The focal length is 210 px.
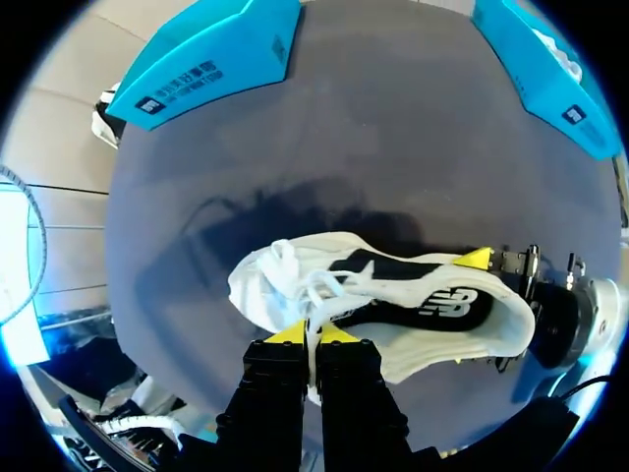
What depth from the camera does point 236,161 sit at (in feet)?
0.857

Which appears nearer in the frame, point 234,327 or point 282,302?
point 282,302

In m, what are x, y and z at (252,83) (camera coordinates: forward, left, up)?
(0.242, 0.094, 0.242)

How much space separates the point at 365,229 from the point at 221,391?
1.212ft

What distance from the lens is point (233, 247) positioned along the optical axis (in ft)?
0.862

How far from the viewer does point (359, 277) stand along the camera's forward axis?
0.143 metres

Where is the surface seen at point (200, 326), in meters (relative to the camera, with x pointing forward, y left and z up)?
(0.283, 0.185, -0.141)

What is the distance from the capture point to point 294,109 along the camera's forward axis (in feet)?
0.788

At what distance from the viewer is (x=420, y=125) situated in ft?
0.661

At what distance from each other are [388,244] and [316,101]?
0.670 feet

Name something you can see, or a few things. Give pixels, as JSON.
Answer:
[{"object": "laces", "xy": [300, 279]}]

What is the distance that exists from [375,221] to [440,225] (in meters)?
0.076

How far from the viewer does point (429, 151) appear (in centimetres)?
20.1

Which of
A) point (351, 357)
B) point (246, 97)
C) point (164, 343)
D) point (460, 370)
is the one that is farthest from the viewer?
point (164, 343)

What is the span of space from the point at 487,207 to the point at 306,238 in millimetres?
223

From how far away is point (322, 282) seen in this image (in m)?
0.144

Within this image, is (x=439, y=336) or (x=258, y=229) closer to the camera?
(x=439, y=336)

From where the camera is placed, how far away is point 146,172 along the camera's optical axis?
12.75 inches
